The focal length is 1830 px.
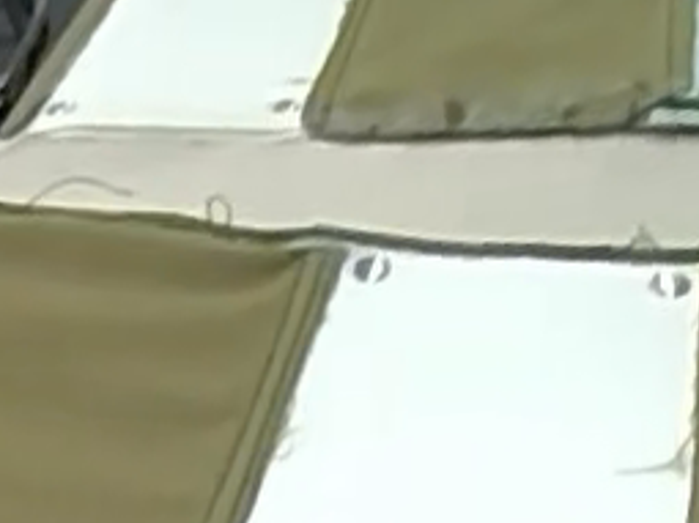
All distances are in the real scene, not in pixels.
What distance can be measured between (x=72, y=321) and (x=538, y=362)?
4.82 inches

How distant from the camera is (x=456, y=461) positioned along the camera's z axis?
499mm

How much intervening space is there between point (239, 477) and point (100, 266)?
0.089 meters

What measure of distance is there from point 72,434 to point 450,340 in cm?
11.4

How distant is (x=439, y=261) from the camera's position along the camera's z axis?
46.2 cm

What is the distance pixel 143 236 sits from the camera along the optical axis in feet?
1.524

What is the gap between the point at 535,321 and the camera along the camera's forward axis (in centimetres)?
46.8

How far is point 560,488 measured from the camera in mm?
500

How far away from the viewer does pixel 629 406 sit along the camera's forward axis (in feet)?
1.580

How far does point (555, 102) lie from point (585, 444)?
12.1 cm

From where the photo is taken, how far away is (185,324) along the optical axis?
0.438 m

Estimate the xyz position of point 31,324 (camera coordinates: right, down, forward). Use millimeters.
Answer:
(-75, 15, 435)

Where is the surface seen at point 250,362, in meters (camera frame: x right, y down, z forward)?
(-0.023, 0.023, 0.423)

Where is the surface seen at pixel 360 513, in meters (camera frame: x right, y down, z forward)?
(0.003, 0.070, 0.511)

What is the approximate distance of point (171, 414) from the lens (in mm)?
409

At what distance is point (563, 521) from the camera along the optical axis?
50.6cm
